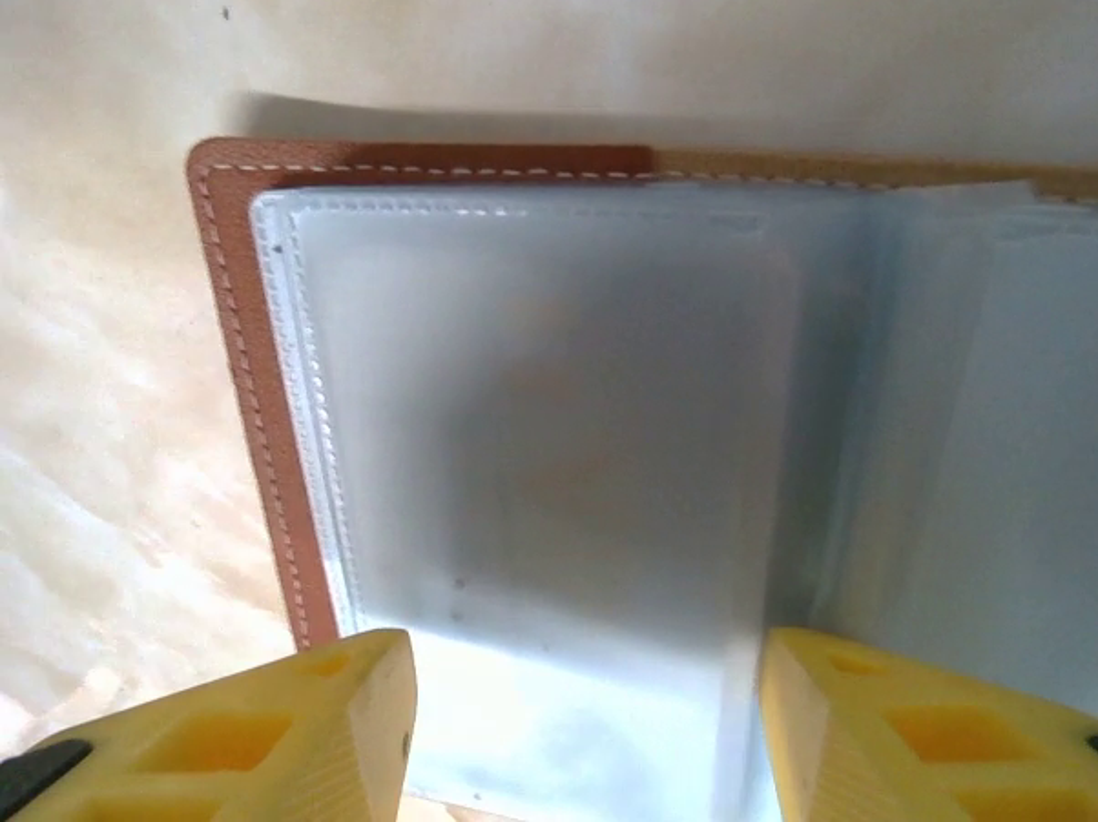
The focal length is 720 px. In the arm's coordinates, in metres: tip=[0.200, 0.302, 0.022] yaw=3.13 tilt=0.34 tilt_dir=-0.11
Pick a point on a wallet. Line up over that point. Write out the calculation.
Wallet: at (549, 421)
Going straight down, the gripper lands at: (599, 640)
Error right in the image ≈ -0.006 m
Error up in the image ≈ 0.032 m
Image right, in the arm's axes = (cos(yaw), sin(yaw)) = (cos(3.13), sin(3.13)) = (-1.000, 0.012)
Image up, in the arm's axes = (-sin(yaw), cos(yaw)) = (-0.012, -1.000)
Move = error right * image right + error up * image up = -0.006 * (-1.000, 0.012) + 0.032 * (-0.012, -1.000) = (0.006, -0.032) m
Goal = tip + move = (0.200, 0.302) + (0.006, -0.032) = (0.206, 0.270) m
Length of the move = sqrt(0.006^2 + (-0.032)^2) = 0.033 m
Lined up already (within 0.02 m)? 0.033 >= 0.02, so no
